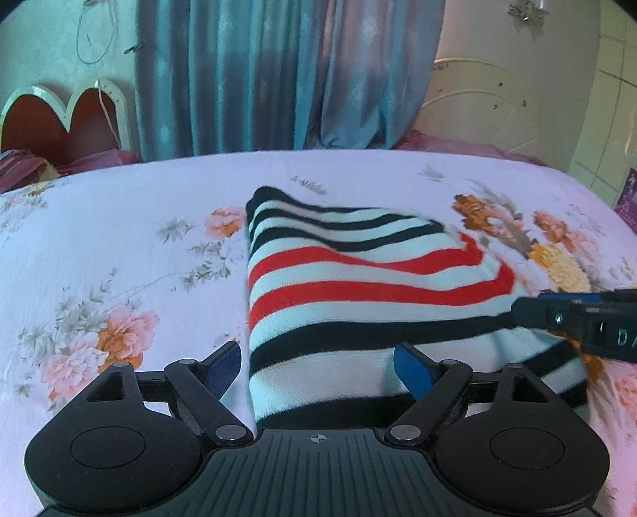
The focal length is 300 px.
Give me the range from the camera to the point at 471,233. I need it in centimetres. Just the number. 34.8
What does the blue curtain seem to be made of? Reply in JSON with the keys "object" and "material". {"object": "blue curtain", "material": "fabric"}
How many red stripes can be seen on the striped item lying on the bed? Two red stripes
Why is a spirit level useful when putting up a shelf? Its bubble shows whether the shelf is horizontal.
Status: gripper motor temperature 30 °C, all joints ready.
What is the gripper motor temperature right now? The gripper motor temperature is 30 °C.
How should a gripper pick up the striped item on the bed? Pinch a fold and lift gently
